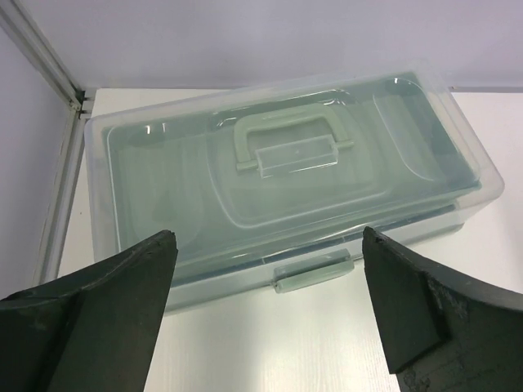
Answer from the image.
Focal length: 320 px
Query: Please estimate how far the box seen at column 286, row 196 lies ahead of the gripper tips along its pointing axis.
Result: 0.117 metres forward.
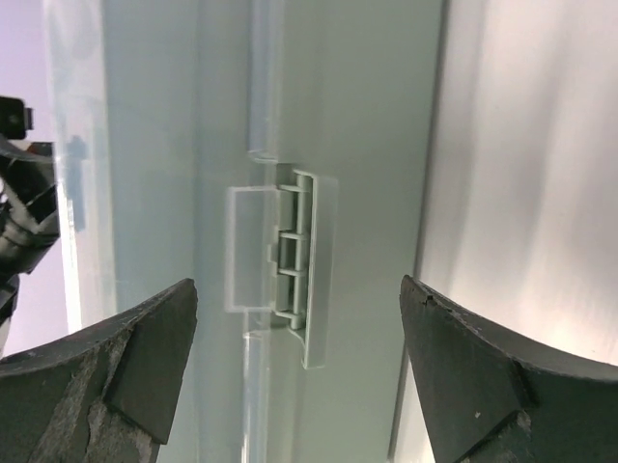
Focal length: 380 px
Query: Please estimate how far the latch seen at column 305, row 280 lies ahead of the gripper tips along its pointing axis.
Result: 0.030 metres forward.
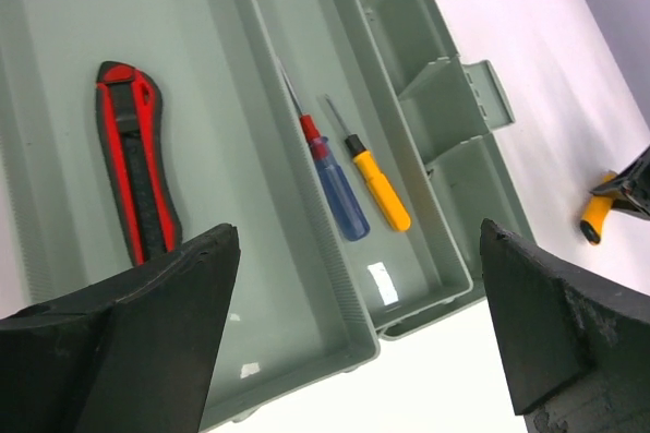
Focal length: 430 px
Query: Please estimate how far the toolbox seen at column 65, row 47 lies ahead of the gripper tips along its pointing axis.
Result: 0.167 metres forward.
